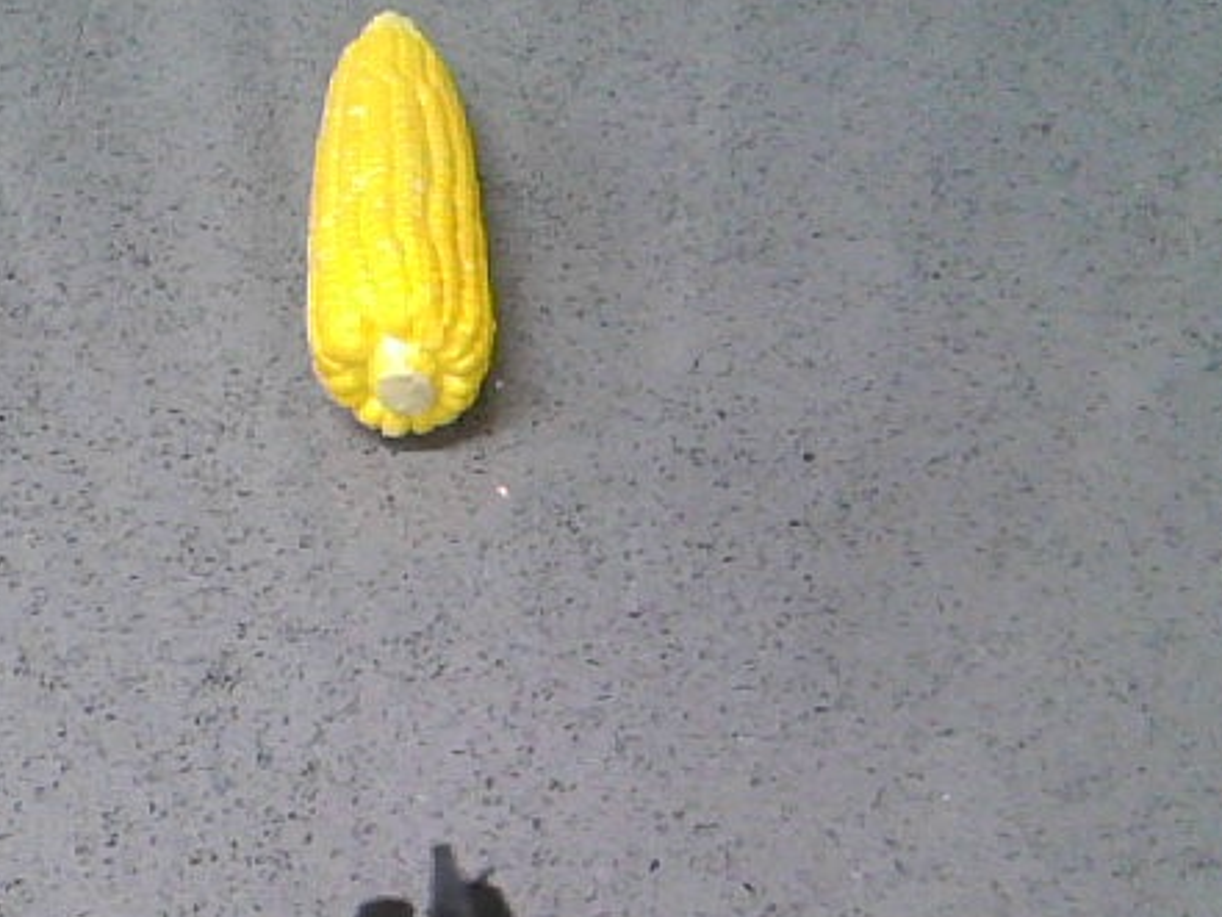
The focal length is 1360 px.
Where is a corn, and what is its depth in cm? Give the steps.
Location: (400, 250)
Edge pixels: (311, 224), (483, 224)
Size in pixels = 483 - 311 = 172 px
Actual size ≈ 4.7 cm
Distance = focal length × actual size / size in pixels = 1360 × 4.7 / 172 = 37.2 cm
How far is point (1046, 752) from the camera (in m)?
0.31
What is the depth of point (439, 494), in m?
0.37
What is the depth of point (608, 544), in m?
0.35
